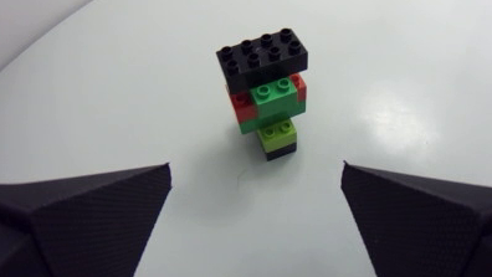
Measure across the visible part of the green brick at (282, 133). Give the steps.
True size ≈ 3.2 cm
Opposite edges: (261, 141), (295, 129)
Size in the image = √((295 − 261)² + (141 − 129)²) = 36 px
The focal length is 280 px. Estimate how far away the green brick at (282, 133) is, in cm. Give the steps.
Distance = focal length × true size ÷ size in the image = 280 × 3.2 ÷ 36 = 24.9 cm
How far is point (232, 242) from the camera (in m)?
0.23
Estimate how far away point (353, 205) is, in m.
0.10
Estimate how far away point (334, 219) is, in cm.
23.4
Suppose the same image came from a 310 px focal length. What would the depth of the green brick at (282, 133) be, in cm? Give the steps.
Distance = focal length × true size ÷ size in the image = 310 × 3.2 ÷ 36 = 27.6 cm
